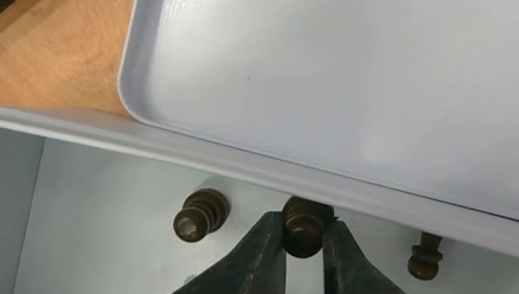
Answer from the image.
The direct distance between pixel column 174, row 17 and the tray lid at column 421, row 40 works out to 86 millimetres.
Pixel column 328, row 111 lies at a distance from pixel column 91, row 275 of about 105 millimetres.
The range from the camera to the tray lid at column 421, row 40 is 174 millimetres.
